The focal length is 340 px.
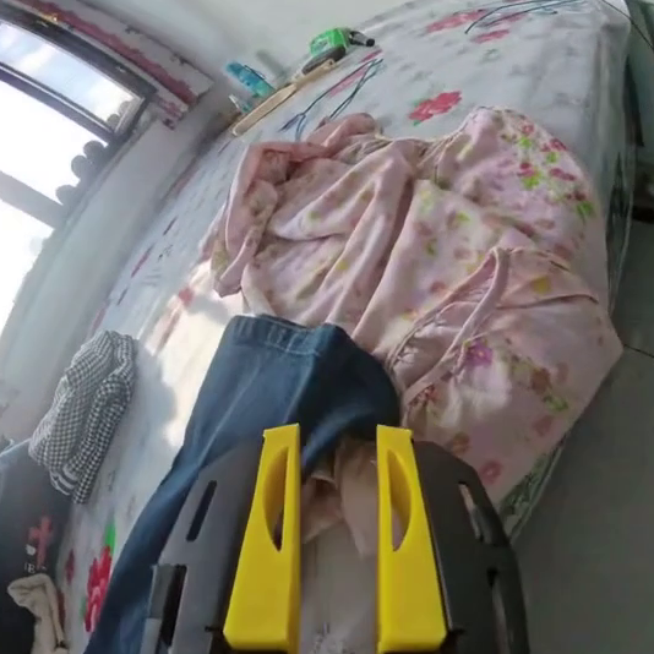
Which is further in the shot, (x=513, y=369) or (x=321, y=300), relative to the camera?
(x=321, y=300)

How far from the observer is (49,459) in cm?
55.6

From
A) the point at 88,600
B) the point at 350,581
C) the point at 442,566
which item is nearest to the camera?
the point at 442,566

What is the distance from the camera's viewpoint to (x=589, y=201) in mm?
260

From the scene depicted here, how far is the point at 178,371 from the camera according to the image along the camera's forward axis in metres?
0.511

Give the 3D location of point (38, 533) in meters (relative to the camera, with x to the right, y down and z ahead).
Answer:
(-0.762, 0.460, 0.587)

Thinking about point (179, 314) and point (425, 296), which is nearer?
point (425, 296)

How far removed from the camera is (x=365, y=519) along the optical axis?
18.5 centimetres

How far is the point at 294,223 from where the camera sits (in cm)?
43.2

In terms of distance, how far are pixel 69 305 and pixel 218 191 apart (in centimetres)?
119.3

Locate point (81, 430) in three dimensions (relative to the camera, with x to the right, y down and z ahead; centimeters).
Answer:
(-51.0, 17.7, 58.4)

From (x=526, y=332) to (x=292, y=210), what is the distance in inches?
13.82

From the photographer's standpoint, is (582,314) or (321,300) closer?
(582,314)

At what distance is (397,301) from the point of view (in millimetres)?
277

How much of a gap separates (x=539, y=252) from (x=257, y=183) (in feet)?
1.338

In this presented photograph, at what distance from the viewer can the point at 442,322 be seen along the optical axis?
0.235 meters

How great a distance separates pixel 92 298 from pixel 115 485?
1.483 meters

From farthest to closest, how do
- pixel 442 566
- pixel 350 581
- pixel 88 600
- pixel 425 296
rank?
pixel 88 600, pixel 425 296, pixel 350 581, pixel 442 566

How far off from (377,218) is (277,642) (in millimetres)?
332

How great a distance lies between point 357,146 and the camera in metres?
0.501

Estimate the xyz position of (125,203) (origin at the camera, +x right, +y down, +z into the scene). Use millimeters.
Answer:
(-1067, -742, 1719)

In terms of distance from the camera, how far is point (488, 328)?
0.218 metres

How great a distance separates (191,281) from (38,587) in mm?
875
